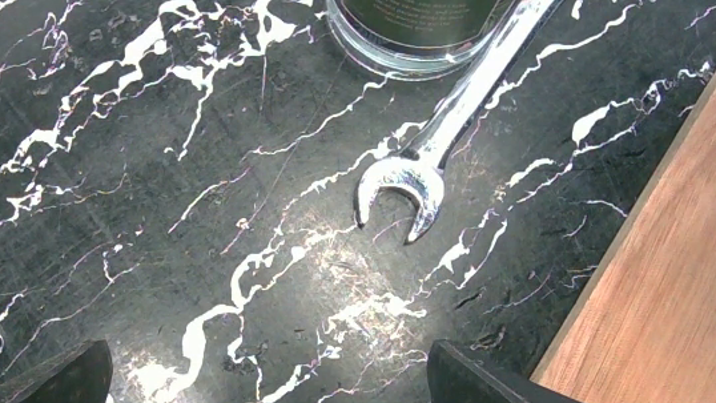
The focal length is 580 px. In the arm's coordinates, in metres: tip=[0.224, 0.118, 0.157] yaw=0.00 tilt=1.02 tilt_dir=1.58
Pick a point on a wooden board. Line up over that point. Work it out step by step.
Wooden board: pixel (695, 350)
Going straight down, the gripper lands at: (274, 356)
Error right in the picture ~ 0.201 m
Error up in the picture ~ 0.000 m
Picture right, in the arm's axes = (cos(yaw), sin(yaw)) = (cos(0.00), sin(0.00)) = (1.000, 0.000)
Picture up, in the arm's axes = (-sin(yaw), cos(yaw)) = (0.000, 1.000)
Move = error right * picture right + error up * picture up = 0.201 * (1.000, 0.000) + 0.000 * (0.000, 1.000) = (0.201, 0.000) m
New position = tip + move = (0.224, 0.118) + (0.201, 0.000) = (0.425, 0.118) m
Distance to move = sqrt(0.201**2 + 0.000**2) = 0.201 m
Lined up before the move (within 0.02 m)? 0.201 >= 0.02, so no
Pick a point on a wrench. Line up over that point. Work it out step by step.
Wrench: pixel (405, 172)
Going straight down, the gripper lands at: (274, 356)
Error right in the picture ~ 0.068 m
Error up in the picture ~ 0.094 m
Picture right, in the arm's axes = (cos(yaw), sin(yaw)) = (cos(0.00), sin(0.00)) = (1.000, 0.000)
Picture up, in the arm's axes = (-sin(yaw), cos(yaw)) = (0.000, 1.000)
Move = error right * picture right + error up * picture up = 0.068 * (1.000, 0.000) + 0.094 * (0.000, 1.000) = (0.068, 0.094) m
New position = tip + move = (0.224, 0.118) + (0.068, 0.094) = (0.292, 0.212) m
Distance to move = sqrt(0.068**2 + 0.094**2) = 0.116 m
Lined up before the move (within 0.02 m)? 0.116 >= 0.02, so no
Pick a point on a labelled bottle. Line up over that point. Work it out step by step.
Labelled bottle: pixel (417, 5)
Going straight down, the gripper lands at: (274, 356)
Error right in the picture ~ 0.061 m
Error up in the picture ~ 0.142 m
Picture right, in the arm's axes = (cos(yaw), sin(yaw)) = (cos(0.00), sin(0.00)) = (1.000, 0.000)
Picture up, in the arm's axes = (-sin(yaw), cos(yaw)) = (0.000, 1.000)
Move = error right * picture right + error up * picture up = 0.061 * (1.000, 0.000) + 0.142 * (0.000, 1.000) = (0.061, 0.142) m
New position = tip + move = (0.224, 0.118) + (0.061, 0.142) = (0.285, 0.260) m
Distance to move = sqrt(0.061**2 + 0.142**2) = 0.155 m
Lined up before the move (within 0.02 m)? 0.155 >= 0.02, so no
